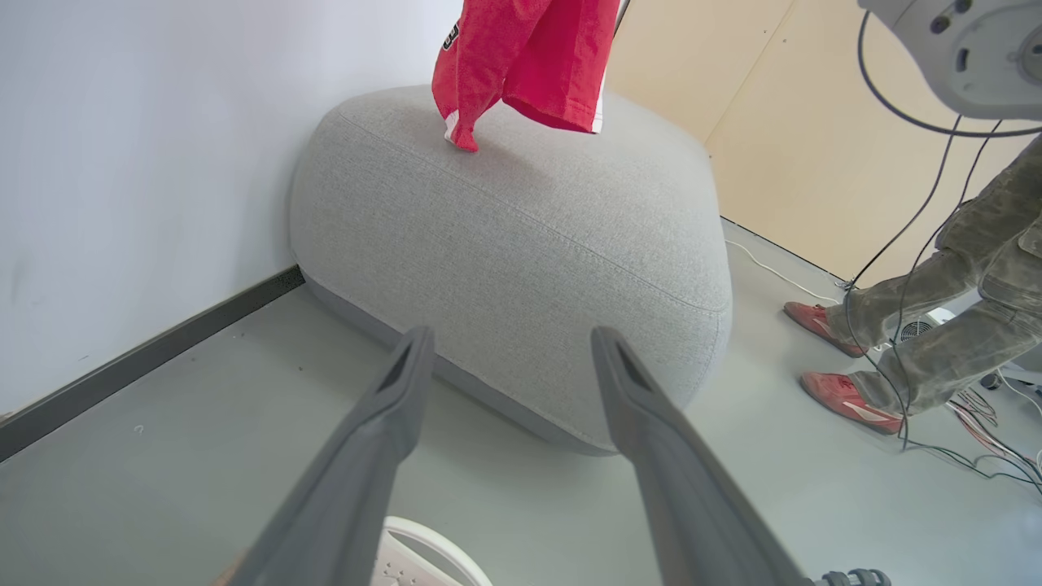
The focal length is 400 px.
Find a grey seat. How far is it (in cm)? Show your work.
Location: (522, 236)
Edge pixels: (325, 116), (723, 348)
Size in the image = sqrt((723 - 325)^2 + (348 - 116)^2) = 461 px
Actual size ≈ 53.0 cm
Distance = focal length * actual size / size in the image = 400 * 53.0 / 461 = 46.0 cm
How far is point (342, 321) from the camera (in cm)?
65.9
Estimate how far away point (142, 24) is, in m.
0.304
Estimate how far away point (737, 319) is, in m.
1.162
